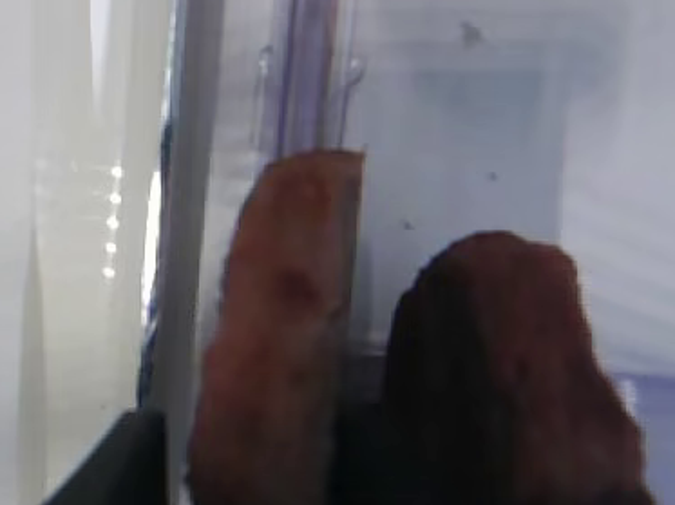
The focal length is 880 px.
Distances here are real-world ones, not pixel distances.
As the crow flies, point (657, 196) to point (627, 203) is 0.007 meters.
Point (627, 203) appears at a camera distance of 0.194 meters.
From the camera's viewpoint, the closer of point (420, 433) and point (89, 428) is point (420, 433).
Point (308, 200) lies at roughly 0.112 meters from the camera.
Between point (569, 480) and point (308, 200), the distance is 0.045 meters.
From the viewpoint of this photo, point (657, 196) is 0.195 meters away.
